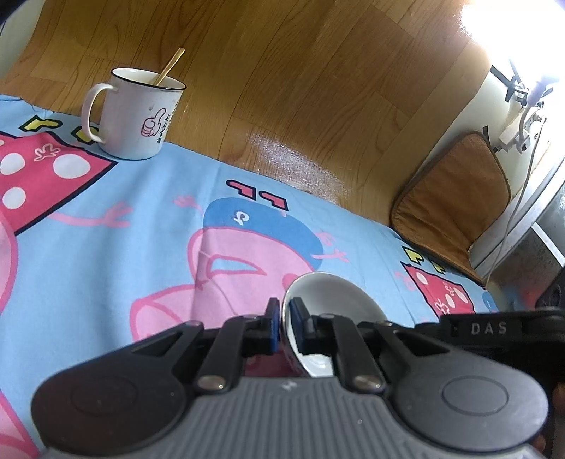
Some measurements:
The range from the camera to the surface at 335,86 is 35 cm.
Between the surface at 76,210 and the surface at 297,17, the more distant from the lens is the surface at 297,17.
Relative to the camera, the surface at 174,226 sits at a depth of 20 cm.
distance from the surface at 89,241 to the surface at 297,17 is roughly 37 cm
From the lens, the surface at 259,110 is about 36 cm away.
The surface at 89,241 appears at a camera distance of 14 cm.
